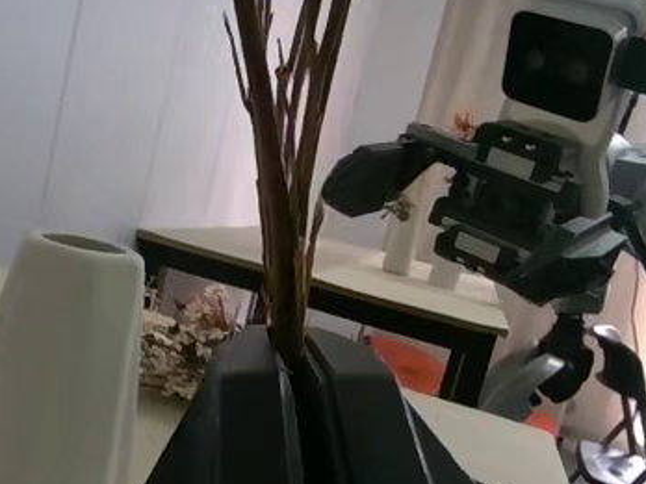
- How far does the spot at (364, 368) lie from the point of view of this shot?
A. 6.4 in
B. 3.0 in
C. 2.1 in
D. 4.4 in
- B.
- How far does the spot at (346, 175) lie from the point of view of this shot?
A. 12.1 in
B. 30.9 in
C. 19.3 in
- A.
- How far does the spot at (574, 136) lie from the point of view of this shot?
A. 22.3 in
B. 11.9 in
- B.
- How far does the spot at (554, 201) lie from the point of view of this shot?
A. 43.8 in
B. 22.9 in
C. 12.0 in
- C.
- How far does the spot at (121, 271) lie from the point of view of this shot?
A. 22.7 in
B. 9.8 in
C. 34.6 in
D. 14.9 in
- B.
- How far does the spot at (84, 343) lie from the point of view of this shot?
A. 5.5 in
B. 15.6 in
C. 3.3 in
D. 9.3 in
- D.
